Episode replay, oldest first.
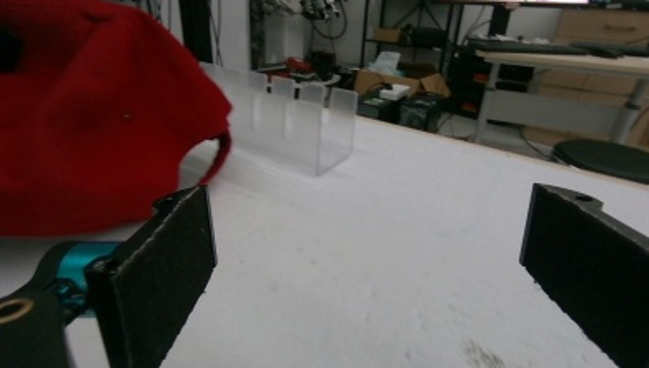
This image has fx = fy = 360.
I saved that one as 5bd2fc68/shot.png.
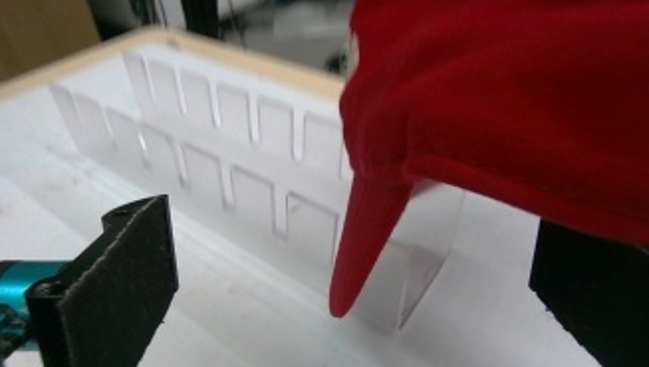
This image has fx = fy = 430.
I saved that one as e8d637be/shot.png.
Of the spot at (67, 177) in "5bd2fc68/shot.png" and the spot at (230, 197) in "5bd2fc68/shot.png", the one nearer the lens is the spot at (67, 177) in "5bd2fc68/shot.png".
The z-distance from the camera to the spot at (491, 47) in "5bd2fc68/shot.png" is 131.0 centimetres.
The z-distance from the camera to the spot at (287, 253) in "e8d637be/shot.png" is 24.3 centimetres.
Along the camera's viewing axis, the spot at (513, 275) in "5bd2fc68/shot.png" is 22.4 centimetres out.
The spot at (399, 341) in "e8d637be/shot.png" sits 21.8 centimetres from the camera.
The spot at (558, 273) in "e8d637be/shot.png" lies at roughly 9.4 centimetres from the camera.
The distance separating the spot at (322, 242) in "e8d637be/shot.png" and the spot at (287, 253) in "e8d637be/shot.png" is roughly 3.6 centimetres.
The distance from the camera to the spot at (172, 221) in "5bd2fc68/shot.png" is 7.6 centimetres.
